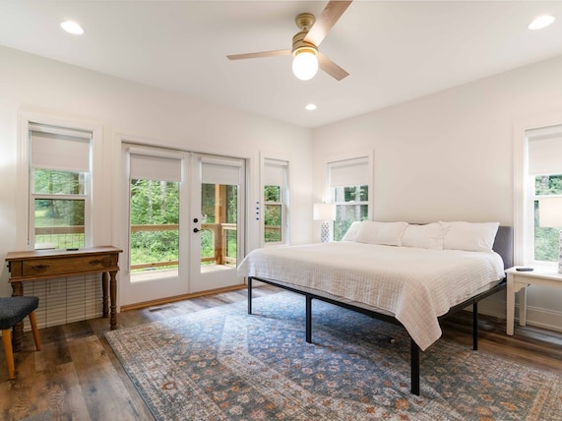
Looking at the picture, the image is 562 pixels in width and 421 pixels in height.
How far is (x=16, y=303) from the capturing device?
2.23 m

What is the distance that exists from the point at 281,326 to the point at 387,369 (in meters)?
1.12

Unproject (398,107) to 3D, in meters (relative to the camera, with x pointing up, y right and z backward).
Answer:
(1.49, 1.70, -4.33)

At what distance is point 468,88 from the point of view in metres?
3.62

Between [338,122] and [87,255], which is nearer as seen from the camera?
[87,255]

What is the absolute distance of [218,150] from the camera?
4.29 meters

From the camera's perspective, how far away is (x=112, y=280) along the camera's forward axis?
2.98 m

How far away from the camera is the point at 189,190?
412 cm

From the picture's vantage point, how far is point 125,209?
3592mm

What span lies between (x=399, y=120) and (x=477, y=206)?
1.59 meters

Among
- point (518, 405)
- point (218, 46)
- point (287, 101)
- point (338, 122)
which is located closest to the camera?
point (518, 405)

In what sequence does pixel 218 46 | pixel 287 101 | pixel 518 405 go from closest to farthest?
pixel 518 405 → pixel 218 46 → pixel 287 101

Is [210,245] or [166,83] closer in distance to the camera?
[166,83]

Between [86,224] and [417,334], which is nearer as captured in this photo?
[417,334]

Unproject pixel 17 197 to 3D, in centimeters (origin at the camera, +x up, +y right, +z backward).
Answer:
(13, -255, -280)

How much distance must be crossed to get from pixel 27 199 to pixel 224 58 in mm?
2415

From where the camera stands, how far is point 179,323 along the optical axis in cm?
309

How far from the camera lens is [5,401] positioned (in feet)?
5.86

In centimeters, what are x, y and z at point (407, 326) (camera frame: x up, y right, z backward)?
(-72, 79, -187)

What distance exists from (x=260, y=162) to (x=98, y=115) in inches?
90.7

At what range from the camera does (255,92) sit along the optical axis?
3.91 m

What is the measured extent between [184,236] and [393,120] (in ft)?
11.3

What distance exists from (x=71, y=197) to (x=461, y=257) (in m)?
4.00
